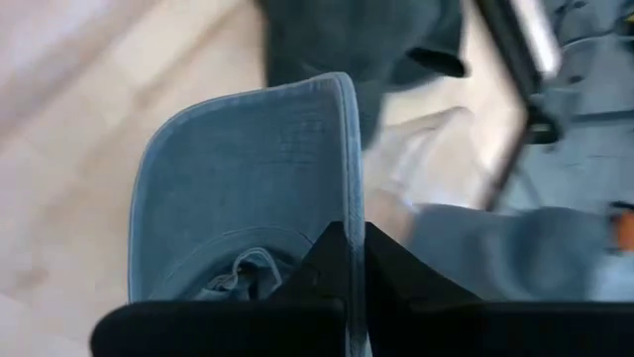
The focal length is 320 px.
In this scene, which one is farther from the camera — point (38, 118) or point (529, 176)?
point (529, 176)

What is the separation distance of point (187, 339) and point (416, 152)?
45.5cm

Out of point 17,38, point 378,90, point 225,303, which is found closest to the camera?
point 225,303

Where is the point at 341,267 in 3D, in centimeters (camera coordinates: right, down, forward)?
(0.5, 1.9, 7.2)

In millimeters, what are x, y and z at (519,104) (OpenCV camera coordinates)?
(398, -150, 624)

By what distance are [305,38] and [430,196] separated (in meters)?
0.30

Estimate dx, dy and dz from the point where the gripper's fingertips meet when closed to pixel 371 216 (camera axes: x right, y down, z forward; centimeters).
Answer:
(6.0, 2.8, 30.6)

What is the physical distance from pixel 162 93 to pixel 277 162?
0.563ft

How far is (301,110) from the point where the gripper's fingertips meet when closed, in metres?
0.07

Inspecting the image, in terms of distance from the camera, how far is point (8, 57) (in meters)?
0.22

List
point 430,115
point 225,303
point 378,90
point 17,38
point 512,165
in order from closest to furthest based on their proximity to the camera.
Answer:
point 225,303
point 17,38
point 378,90
point 430,115
point 512,165

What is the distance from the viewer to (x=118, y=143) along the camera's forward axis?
0.26 meters

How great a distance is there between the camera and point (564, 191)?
9.831ft

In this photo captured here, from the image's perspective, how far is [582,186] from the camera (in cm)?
321.3

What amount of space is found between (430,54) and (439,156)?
0.15m

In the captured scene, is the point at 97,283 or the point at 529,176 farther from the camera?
the point at 529,176

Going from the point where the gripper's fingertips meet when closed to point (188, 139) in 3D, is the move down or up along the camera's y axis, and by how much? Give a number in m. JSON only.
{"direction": "up", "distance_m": 0.041}

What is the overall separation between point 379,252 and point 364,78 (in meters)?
0.28

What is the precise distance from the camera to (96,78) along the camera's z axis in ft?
0.81

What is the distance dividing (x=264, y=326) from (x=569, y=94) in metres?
3.70

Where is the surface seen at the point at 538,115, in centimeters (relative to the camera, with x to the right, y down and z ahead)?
(44.1, -13.1, 63.3)

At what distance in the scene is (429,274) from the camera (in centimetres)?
6.8

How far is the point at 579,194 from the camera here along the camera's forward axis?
3.18 meters

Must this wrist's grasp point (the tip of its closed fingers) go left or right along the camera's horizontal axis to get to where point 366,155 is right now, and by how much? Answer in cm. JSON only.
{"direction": "right", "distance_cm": 5.1}

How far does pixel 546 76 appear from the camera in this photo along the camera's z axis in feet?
2.13

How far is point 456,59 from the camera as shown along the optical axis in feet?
1.43

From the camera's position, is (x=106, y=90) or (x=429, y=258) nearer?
(x=106, y=90)
